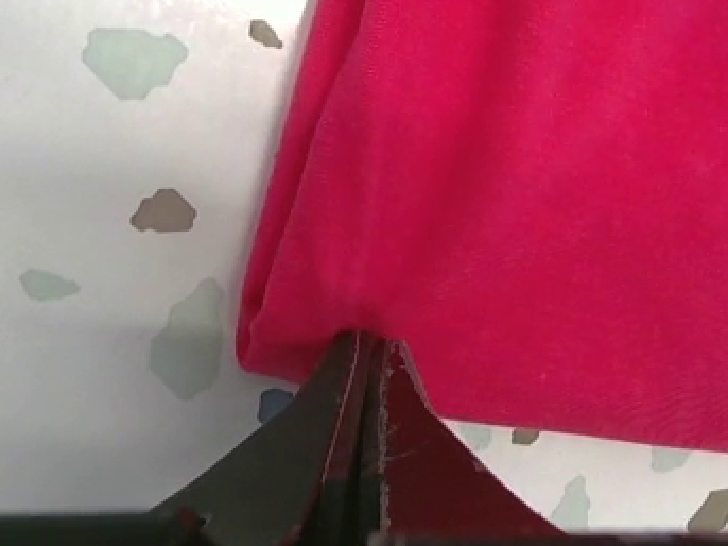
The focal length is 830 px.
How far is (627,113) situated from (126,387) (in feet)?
0.35

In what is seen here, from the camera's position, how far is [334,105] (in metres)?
0.14

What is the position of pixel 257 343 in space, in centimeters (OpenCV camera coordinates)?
(-1.8, 1.2, 14.5)

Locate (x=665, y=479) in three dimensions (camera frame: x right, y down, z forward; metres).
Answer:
(0.071, 0.048, 0.194)

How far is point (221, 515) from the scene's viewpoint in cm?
7.6

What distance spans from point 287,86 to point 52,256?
47mm

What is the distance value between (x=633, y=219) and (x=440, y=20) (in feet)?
0.19

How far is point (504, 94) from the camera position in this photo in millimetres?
148

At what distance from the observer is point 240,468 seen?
90 millimetres

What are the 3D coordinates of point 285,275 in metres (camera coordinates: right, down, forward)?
(-0.013, 0.000, 0.143)

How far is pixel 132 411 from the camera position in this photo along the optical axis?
14.5 centimetres

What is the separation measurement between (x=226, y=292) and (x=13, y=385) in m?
0.04

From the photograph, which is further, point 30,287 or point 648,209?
point 648,209

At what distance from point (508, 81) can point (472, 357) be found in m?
0.05

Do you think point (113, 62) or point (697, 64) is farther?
point (697, 64)

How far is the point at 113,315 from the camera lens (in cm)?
14.0

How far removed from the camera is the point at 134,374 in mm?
144

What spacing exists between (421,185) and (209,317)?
0.144 ft

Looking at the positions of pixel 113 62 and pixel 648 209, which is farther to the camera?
pixel 648 209

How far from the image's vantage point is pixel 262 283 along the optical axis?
0.15 meters

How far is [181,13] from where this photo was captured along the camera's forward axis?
0.432 ft
